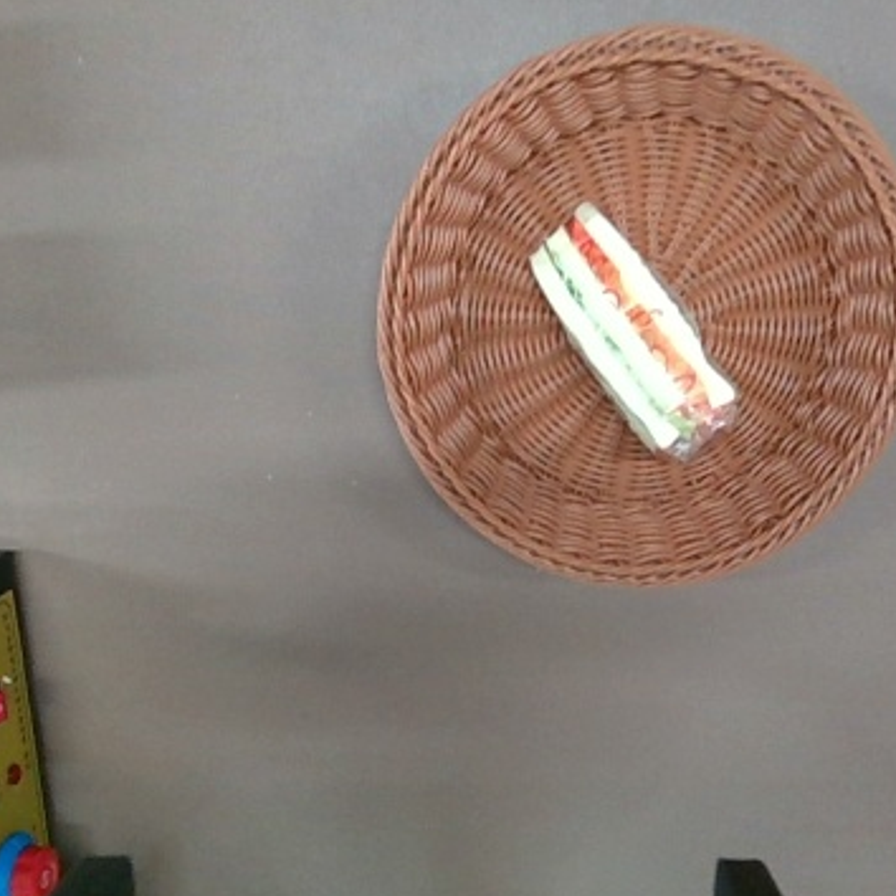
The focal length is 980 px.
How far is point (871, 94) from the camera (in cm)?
54.2
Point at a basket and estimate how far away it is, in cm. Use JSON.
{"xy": [747, 180], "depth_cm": 54.5}
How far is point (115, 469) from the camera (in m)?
0.620
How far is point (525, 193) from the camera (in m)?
0.552
